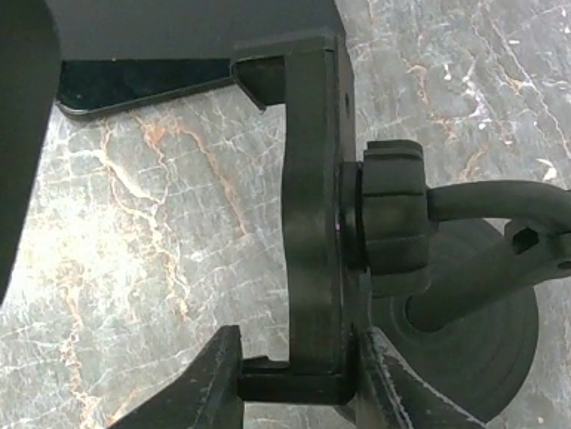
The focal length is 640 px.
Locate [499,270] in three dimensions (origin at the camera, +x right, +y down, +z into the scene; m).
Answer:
(0.060, 0.016, 0.177)

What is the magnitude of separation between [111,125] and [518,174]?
203mm

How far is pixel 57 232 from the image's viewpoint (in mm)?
300

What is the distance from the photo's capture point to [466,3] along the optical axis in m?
0.351

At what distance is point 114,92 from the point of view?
12.40 inches

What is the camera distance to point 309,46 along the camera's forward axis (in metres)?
0.137

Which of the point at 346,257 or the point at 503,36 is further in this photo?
the point at 503,36

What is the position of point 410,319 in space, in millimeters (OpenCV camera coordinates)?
(55, 47, 280)

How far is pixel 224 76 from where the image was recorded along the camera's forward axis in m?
0.322

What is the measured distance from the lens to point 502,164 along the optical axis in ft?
1.061

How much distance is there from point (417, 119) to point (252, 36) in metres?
0.093

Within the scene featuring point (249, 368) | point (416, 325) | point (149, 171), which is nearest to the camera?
point (249, 368)

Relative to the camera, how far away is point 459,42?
34.3 centimetres

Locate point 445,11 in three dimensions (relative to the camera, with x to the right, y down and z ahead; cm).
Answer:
(8.6, -10.8, 34.8)

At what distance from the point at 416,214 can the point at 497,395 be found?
7.27 inches

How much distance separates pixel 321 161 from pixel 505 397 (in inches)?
7.85

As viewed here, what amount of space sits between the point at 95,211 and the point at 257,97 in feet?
0.586

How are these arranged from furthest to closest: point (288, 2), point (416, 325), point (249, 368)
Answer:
point (288, 2) → point (416, 325) → point (249, 368)

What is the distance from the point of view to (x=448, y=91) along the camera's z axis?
0.334 metres

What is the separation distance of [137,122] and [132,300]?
0.088 m

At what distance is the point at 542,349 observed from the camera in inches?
11.64

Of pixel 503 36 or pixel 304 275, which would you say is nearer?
pixel 304 275

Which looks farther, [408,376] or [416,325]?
[416,325]
